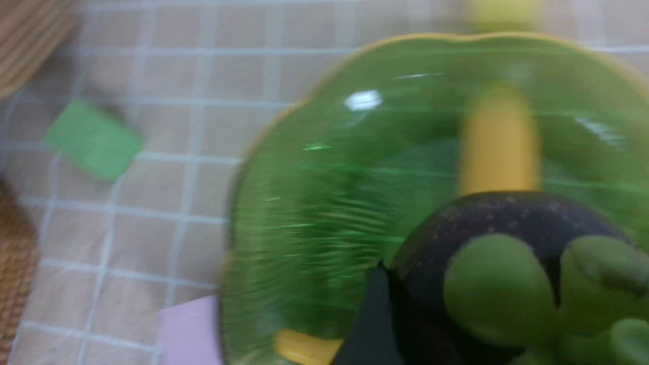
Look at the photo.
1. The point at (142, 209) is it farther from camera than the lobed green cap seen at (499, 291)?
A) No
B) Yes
B) Yes
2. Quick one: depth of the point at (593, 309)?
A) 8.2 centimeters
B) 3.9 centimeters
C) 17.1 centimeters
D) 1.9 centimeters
A) 8.2 centimeters
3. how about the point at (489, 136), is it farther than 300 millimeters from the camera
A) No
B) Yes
A) No
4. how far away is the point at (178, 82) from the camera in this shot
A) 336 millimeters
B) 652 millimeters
A) 336 millimeters
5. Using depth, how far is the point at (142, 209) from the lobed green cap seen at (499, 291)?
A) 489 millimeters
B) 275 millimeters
B) 275 millimeters
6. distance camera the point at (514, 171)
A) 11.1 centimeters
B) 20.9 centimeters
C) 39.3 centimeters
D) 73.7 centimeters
B) 20.9 centimeters
